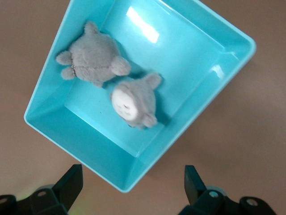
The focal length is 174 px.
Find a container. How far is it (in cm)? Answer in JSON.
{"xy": [178, 58], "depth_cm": 33.0}
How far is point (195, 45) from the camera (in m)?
0.318
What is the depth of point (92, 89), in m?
0.385
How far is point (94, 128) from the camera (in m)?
0.414
